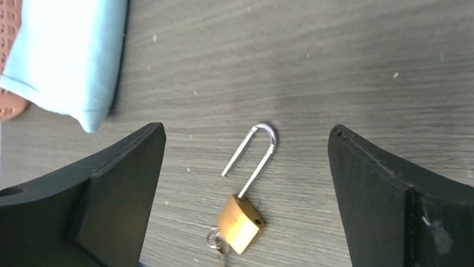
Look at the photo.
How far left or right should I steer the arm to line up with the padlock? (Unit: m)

left: 0.003

